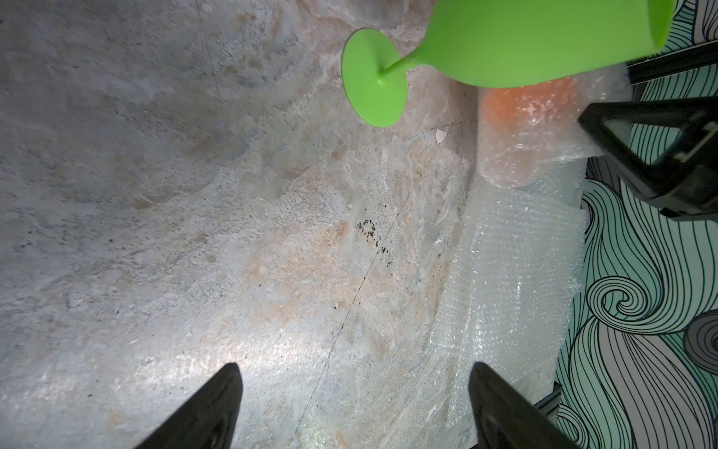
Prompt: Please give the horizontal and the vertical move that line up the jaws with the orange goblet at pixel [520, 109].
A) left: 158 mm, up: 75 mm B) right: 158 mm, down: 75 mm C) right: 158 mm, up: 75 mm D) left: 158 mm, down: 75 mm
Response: C

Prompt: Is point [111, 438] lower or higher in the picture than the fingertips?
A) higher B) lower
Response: B

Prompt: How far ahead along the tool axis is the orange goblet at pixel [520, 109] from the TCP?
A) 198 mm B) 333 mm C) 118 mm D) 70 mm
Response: A

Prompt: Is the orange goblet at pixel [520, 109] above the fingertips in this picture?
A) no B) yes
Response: B

